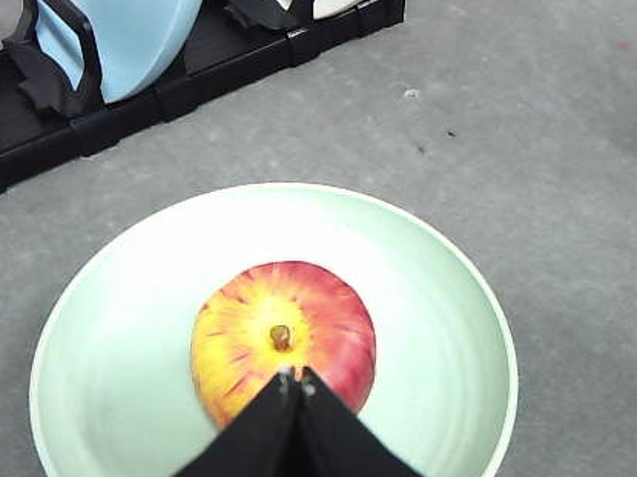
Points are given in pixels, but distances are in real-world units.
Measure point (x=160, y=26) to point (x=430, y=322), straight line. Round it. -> about 22 centimetres
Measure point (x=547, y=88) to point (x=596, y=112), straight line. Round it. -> about 4 centimetres
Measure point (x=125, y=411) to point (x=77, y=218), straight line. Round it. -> about 13 centimetres
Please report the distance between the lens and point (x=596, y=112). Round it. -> about 44 centimetres
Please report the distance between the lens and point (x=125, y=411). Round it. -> about 29 centimetres
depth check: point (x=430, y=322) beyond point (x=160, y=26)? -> no
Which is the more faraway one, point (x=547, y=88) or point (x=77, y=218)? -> point (x=547, y=88)
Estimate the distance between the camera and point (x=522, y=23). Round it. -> about 51 centimetres
